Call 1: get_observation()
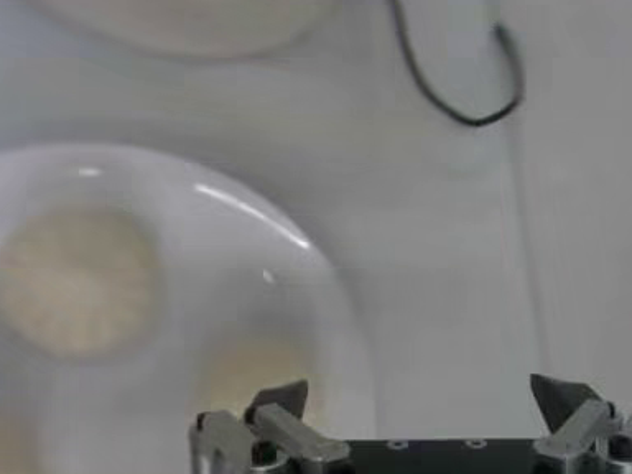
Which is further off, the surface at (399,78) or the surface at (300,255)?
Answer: The surface at (399,78).
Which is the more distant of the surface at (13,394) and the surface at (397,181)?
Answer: The surface at (397,181).
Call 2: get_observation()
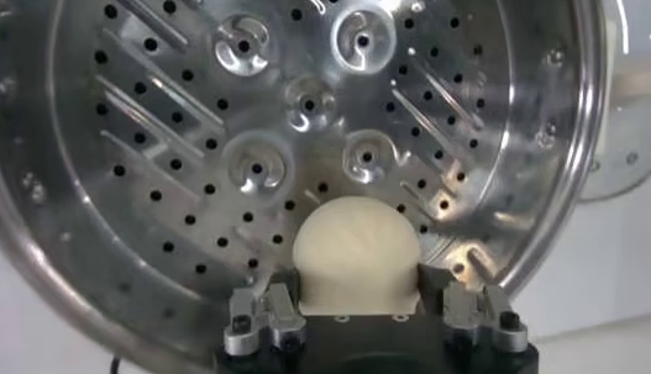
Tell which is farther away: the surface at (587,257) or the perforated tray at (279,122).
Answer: The surface at (587,257).
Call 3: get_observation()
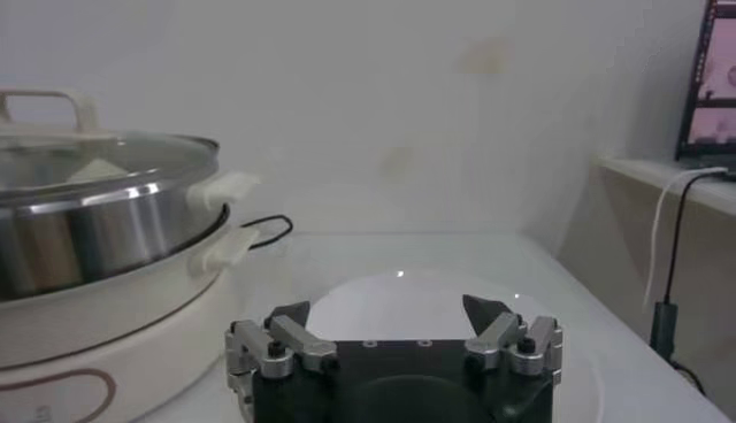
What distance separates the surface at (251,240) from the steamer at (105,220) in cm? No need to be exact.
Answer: 14cm.
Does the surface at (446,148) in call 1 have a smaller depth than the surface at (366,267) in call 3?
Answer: Yes.
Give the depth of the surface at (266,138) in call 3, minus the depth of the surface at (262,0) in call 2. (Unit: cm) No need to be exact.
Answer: 46cm.
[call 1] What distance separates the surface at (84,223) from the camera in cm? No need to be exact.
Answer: 34cm.
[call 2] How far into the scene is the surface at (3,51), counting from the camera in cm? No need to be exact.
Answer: 18cm.
